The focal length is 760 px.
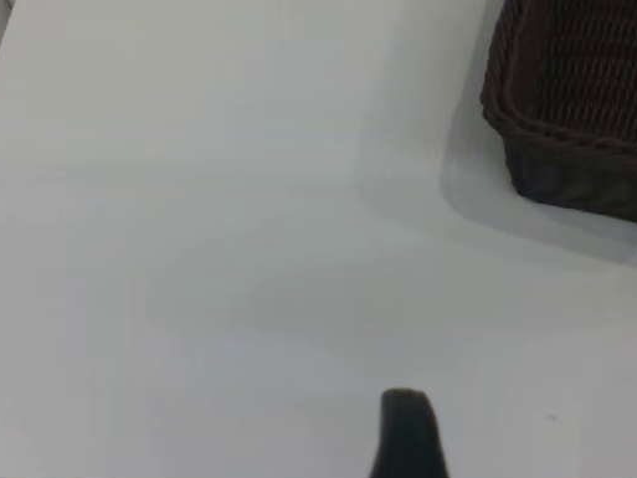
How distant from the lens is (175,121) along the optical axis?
0.58 meters

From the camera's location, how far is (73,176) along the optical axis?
0.55 metres

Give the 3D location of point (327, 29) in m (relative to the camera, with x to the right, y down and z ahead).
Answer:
(0.007, -0.169, 0.621)

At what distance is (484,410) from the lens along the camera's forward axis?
47.0cm

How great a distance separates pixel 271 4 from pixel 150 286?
0.27 meters

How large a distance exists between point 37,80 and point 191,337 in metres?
0.25

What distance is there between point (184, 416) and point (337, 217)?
0.17m

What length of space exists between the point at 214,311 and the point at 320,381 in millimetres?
86

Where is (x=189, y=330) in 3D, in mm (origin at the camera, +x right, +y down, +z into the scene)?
(-85, 60, 495)

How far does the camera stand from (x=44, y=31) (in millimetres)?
620

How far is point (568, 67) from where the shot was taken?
58.6 cm

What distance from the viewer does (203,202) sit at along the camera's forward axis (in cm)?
54.3

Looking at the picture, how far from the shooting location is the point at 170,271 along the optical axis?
516mm

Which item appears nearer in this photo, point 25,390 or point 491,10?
point 25,390

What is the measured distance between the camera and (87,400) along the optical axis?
47.3cm

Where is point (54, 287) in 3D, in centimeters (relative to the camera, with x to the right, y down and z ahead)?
(-17.7, 3.3, 51.1)

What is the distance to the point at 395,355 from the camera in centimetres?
48.7

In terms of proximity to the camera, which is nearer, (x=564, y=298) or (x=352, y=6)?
(x=564, y=298)

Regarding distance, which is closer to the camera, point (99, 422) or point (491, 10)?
point (99, 422)

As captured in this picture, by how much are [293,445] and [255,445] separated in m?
0.02

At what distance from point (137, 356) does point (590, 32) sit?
41.9cm
